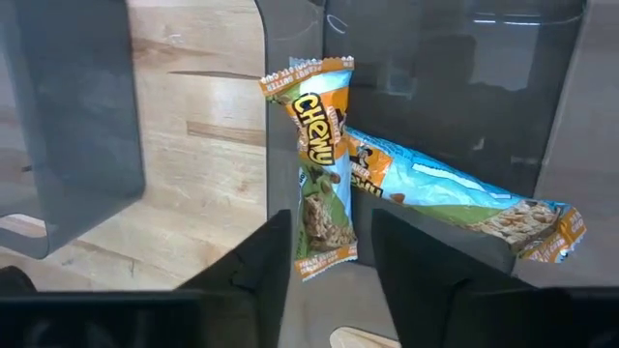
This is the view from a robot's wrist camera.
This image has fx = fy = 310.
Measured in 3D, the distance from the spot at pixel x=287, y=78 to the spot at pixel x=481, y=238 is 5 in.
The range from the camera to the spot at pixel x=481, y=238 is 7 in.
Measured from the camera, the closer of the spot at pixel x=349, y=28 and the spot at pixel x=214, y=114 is the spot at pixel x=349, y=28.
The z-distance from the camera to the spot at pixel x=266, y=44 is 8 in.
